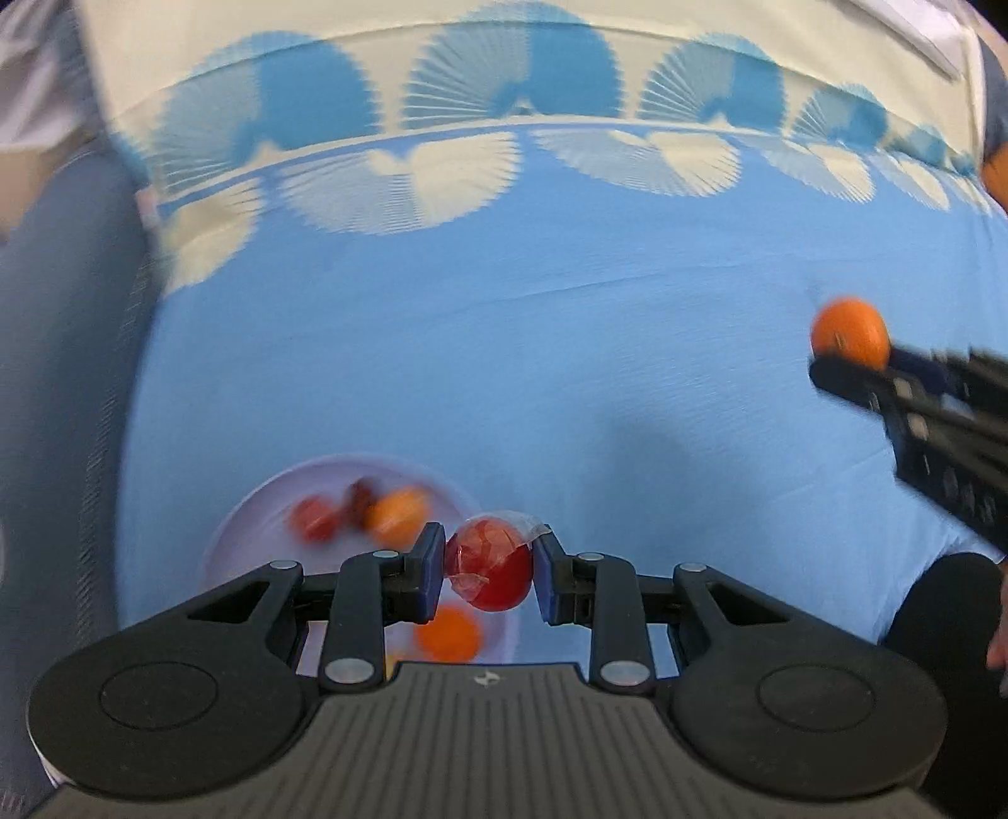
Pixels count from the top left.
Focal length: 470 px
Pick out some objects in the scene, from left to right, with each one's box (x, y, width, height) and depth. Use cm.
blue tablecloth: [118, 125, 890, 513], 34.6 cm
light purple plate: [201, 455, 316, 219], 26.4 cm

